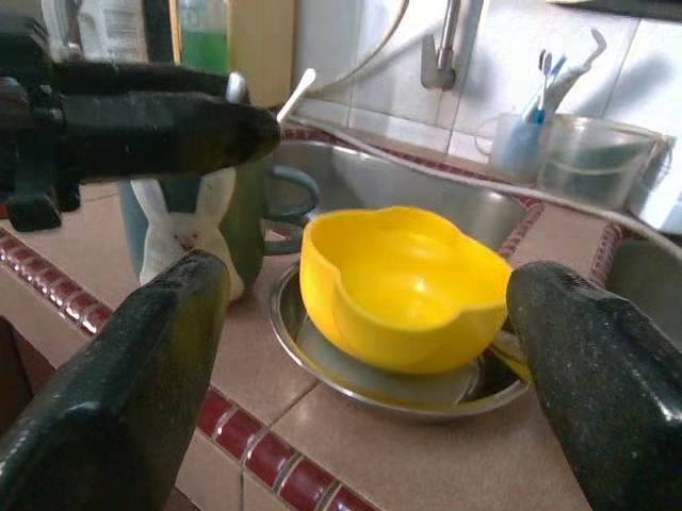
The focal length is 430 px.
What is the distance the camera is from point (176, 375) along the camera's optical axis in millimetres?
67

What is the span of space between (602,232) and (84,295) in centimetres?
47.9

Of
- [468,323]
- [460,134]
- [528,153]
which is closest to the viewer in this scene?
[468,323]

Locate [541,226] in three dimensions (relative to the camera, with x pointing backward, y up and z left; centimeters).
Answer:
(-45.1, 2.5, -21.2)

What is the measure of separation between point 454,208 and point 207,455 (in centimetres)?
49.5

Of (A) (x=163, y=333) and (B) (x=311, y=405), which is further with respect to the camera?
(B) (x=311, y=405)

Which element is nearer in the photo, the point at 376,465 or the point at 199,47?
the point at 376,465

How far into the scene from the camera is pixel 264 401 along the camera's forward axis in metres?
0.203

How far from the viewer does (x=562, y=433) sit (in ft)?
0.251

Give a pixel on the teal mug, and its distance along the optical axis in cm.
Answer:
(250, 217), 23.4 cm

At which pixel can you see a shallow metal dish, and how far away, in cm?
[375,388], 19.0 cm

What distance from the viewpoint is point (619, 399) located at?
0.204 ft

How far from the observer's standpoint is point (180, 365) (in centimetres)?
6.9

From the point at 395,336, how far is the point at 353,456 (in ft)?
0.220

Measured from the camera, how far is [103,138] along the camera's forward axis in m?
0.125

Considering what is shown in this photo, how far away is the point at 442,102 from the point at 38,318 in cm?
59.0

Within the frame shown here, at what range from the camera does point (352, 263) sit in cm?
25.8

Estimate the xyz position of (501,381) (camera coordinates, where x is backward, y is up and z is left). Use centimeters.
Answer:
(-20.3, -6.3, -7.6)

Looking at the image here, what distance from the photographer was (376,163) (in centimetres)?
65.9
